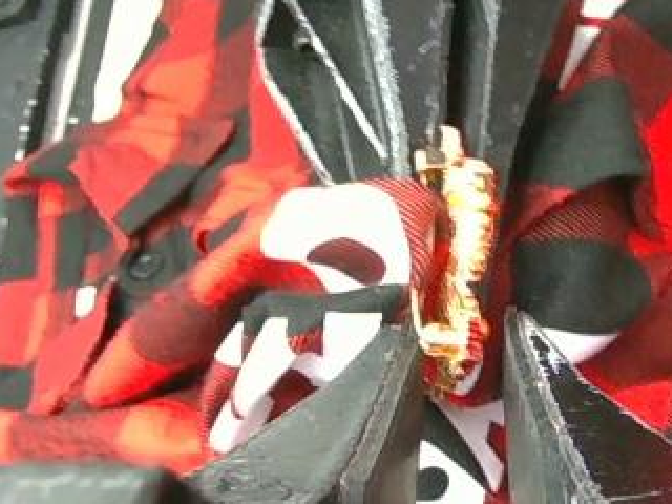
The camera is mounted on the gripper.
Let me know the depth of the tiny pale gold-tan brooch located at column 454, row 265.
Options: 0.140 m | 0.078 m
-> 0.140 m
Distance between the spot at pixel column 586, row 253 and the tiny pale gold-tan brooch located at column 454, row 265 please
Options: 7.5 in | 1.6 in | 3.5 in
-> 1.6 in
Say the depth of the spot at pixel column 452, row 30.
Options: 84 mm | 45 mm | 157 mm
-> 157 mm
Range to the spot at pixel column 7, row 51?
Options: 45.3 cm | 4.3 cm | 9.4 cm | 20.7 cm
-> 45.3 cm
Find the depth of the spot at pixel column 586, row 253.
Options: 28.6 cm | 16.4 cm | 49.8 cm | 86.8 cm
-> 16.4 cm
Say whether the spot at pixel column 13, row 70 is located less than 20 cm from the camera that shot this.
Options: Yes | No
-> No
